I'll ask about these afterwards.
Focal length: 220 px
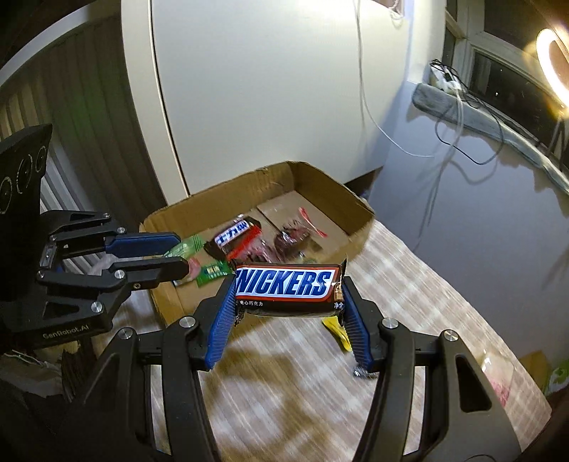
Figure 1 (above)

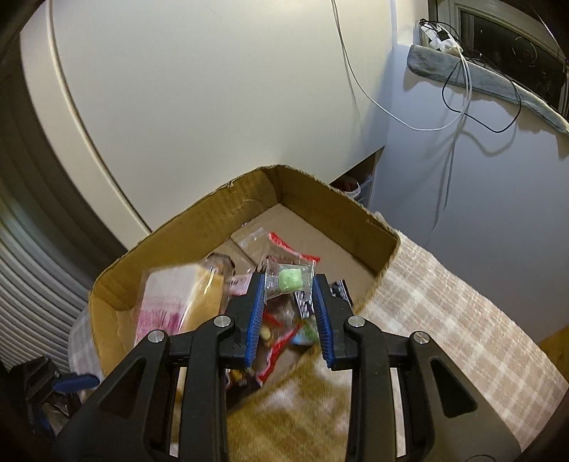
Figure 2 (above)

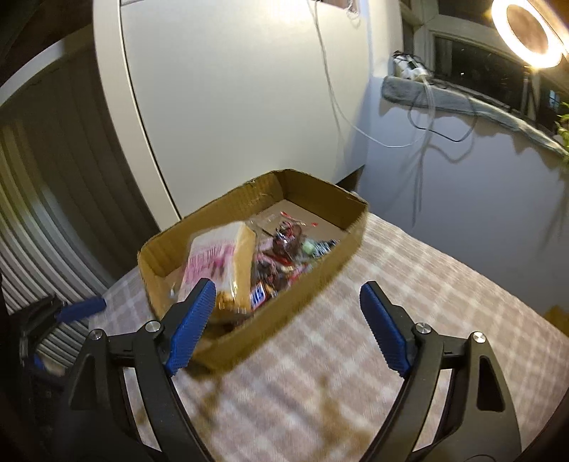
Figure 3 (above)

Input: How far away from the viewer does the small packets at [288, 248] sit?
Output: approximately 10.1 inches
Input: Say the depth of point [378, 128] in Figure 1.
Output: approximately 21.5 inches
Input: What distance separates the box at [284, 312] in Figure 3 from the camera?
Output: approximately 8.1 inches
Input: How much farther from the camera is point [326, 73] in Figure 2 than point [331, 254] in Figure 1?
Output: 3.7 inches
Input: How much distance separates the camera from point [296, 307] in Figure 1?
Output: approximately 4.0 inches
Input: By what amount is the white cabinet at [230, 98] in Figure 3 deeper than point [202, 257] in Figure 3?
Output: approximately 3.5 inches
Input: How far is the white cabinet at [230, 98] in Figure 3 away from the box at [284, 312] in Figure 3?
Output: approximately 12.7 inches
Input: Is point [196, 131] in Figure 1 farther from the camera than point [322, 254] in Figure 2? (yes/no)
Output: yes
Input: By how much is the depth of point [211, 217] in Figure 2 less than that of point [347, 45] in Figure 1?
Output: 3.6 inches
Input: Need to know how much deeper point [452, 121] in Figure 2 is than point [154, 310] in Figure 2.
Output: approximately 9.0 inches
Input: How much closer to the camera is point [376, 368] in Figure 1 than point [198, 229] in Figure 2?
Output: 6.4 inches
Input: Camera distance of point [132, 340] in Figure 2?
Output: approximately 6.5 inches
